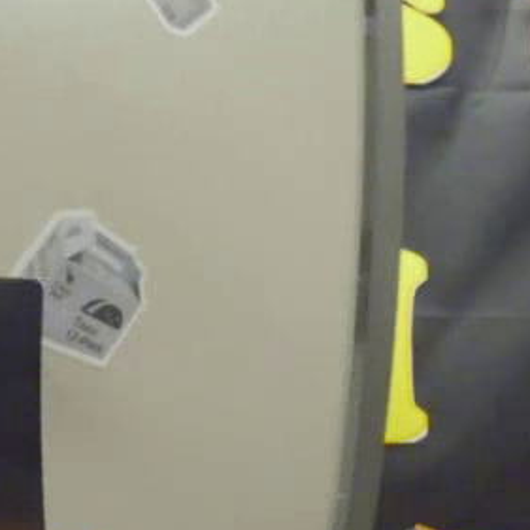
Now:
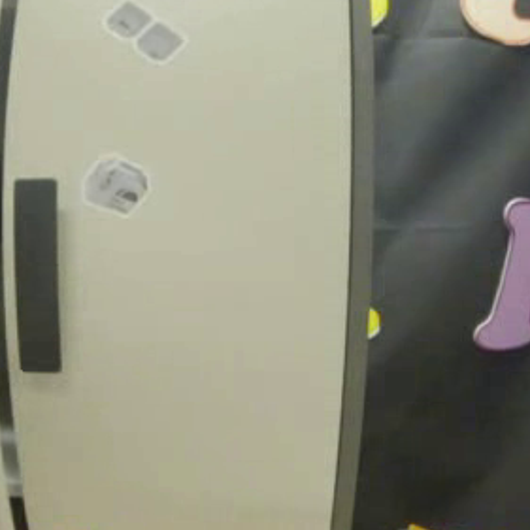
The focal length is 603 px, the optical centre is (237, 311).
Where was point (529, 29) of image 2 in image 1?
out of view
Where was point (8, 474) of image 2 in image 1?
out of view
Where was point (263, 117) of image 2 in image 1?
[266, 204]
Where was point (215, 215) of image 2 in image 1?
[188, 353]
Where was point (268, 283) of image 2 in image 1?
[263, 452]
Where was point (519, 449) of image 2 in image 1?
out of view
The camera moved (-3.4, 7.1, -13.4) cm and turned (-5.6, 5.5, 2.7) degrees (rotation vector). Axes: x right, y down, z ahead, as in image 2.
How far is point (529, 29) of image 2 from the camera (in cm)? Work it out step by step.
Same point in image 1: out of view, so can't triangulate
Depth ≈ 91.8 cm
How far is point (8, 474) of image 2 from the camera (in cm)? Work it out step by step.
Same point in image 1: out of view, so can't triangulate
Depth ≈ 43.8 cm
